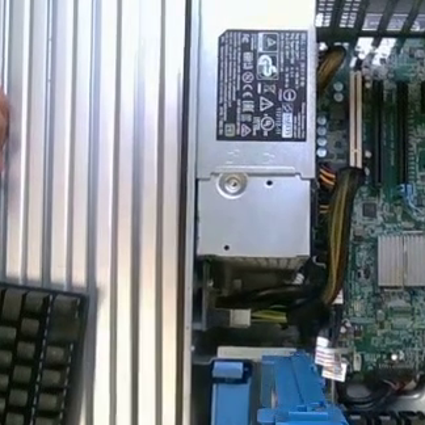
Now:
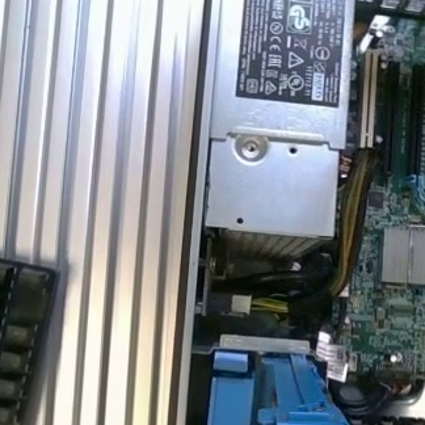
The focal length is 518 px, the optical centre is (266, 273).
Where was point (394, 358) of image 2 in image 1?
[395, 357]
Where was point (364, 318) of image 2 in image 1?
[365, 320]
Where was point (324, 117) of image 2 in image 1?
[294, 151]
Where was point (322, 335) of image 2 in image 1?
[320, 339]
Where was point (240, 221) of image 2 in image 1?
[227, 247]
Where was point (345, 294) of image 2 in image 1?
[340, 301]
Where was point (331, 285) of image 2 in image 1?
[323, 294]
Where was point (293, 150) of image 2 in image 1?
[269, 182]
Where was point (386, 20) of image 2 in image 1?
[369, 41]
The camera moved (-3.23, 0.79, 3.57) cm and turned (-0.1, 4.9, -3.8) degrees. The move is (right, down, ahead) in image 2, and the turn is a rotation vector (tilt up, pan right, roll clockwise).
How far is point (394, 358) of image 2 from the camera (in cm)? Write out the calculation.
Match in image 1: (395, 357)
Lens distortion: small
Without the rotation = (395, 357) rotated by (0.1, -4.9, 3.8) degrees = (343, 361)
Disparity in x = 343 − 394 = -51 px
Pixels from centre = 343 − 266 = 77 px
Depth = (focal length × move right − pixels from centre × move ahead) / disparity = (518 × (-3.23) − 77 × 3.57) / (-51) = (-1673.14 − 274.89) / (-51) = -1948.03 / (-51) = 38.2 cm
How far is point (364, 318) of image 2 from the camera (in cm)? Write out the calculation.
Match in image 1: (365, 320)
Lens distortion: small
Without the rotation = (365, 320) rotated by (0.1, -4.9, 3.8) degrees = (316, 323)
Disparity in x = 316 − 364 = -48 px
Pixels from centre = 316 − 266 = 50 px
Depth = (focal length × move right − pixels from centre × move ahead) / disparity = (518 × (-3.23) − 50 × 3.57) / (-48) = (-1673.14 − 178.5) / (-48) = -1851.64 / (-48) = 38.6 cm
